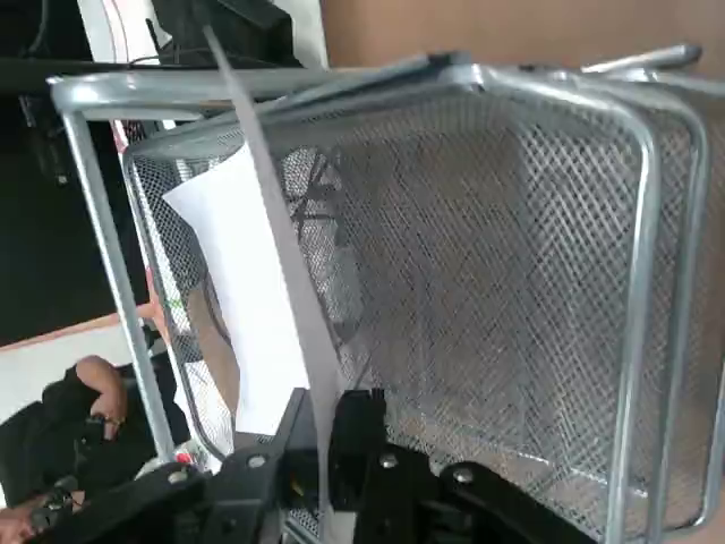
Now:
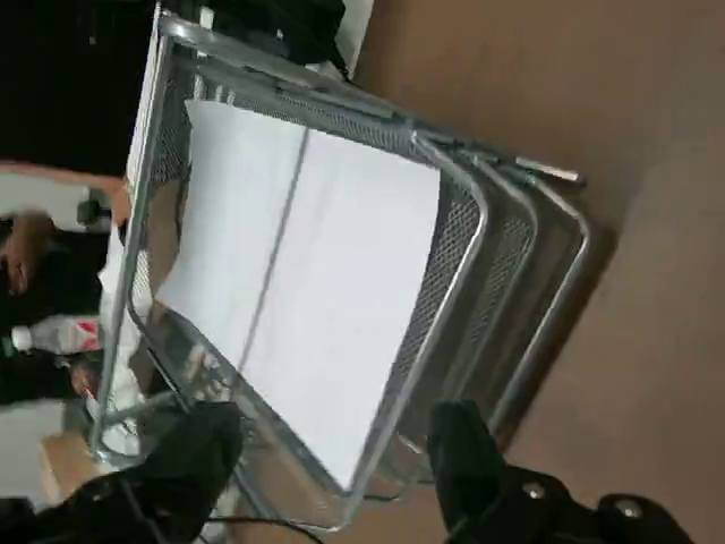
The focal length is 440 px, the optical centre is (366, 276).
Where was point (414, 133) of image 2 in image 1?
[475, 69]
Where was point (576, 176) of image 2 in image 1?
[683, 48]
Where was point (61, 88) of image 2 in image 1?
[54, 241]
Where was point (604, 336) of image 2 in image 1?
out of view
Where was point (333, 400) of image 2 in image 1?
hidden
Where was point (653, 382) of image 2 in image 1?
out of view
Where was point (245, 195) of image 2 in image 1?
[271, 268]
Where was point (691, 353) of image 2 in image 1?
out of view
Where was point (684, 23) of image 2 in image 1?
out of view
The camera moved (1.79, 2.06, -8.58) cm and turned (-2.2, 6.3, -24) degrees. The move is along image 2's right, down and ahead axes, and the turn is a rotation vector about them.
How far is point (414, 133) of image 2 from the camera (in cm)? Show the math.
Match in image 1: (475, 69)
Lens distortion: small
Without the rotation = (475, 69) rotated by (2.2, -6.3, 24) degrees = (504, 107)
Disparity in x = 504 - 414 = 90 px
Pixels from centre = 504 - 366 = 138 px
Depth = (focal length * move right - pixels from centre * move ahead) / disparity = (440 * 1.79 - 138 * (-8.58)) / 90 = (787.6 - (-1184.04)) / 90 = 1971.64 / 90 = 21.9 cm
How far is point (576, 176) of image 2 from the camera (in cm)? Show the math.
Match in image 1: (683, 48)
Lens distortion: small
Without the rotation = (683, 48) rotated by (2.2, -6.3, 24) degrees = (682, 176)
Disparity in x = 682 - 576 = 106 px
Pixels from centre = 682 - 366 = 316 px
Depth = (focal length * move right - pixels from centre * move ahead) / disparity = (440 * 1.79 - 316 * (-8.58)) / 106 = (787.6 - (-2711.28)) / 106 = 3498.88 / 106 = 33.0 cm
